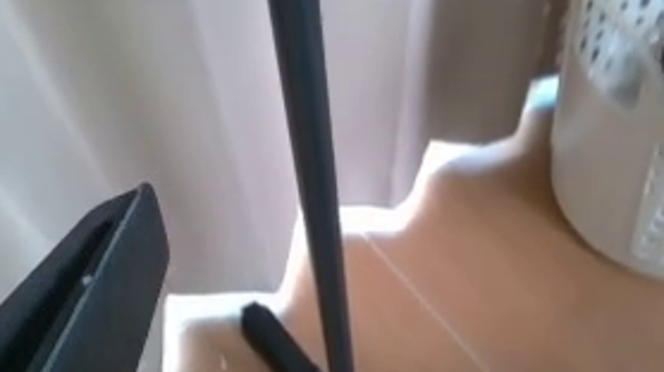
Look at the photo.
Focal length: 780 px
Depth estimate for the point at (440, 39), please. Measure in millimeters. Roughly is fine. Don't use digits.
eight hundred ninety-three millimetres

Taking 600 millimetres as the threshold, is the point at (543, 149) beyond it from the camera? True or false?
true

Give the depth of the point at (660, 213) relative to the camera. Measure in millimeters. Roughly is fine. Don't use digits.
eight hundred fifteen millimetres

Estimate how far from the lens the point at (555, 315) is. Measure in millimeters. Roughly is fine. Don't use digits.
nine hundred thirty-two millimetres

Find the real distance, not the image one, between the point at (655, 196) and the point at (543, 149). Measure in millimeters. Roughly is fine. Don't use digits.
two hundred ninety-eight millimetres

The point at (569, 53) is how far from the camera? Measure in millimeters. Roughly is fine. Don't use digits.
eight hundred twelve millimetres

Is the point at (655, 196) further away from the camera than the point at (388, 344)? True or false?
false

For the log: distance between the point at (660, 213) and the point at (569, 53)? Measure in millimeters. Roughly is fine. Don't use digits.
one hundred ninety-eight millimetres

